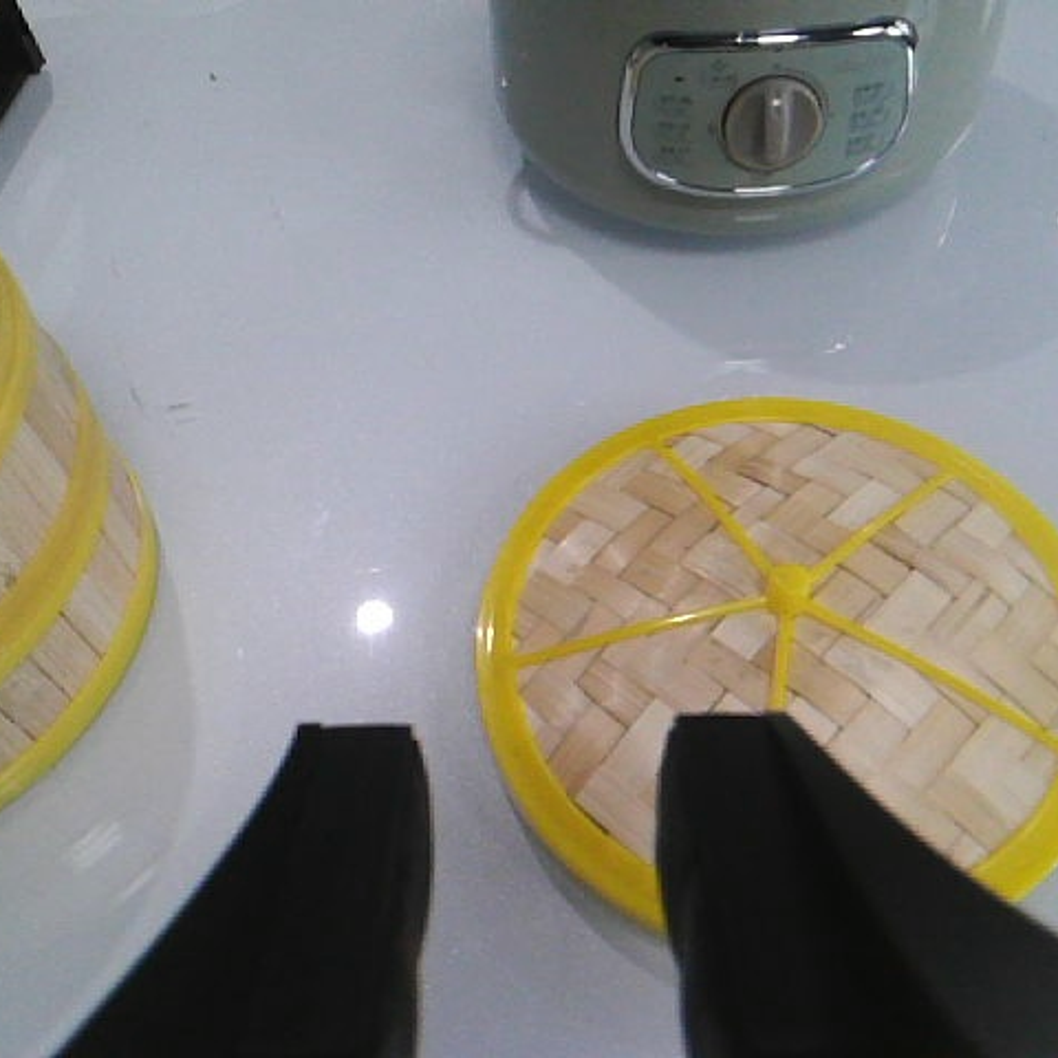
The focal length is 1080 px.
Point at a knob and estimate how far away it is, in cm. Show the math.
Pixel: (774, 120)
Edges: (724, 123), (823, 123)
Size in pixels = 823 - 724 = 99 px
True size ~ 4.1 cm
Distance = focal length * true size / size in pixels = 1080 * 4.1 / 99 = 44.7 cm
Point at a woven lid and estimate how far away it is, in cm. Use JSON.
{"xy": [818, 563], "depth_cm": 38.0}
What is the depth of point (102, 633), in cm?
40.2
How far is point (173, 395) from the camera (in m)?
0.508
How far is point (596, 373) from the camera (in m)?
0.496
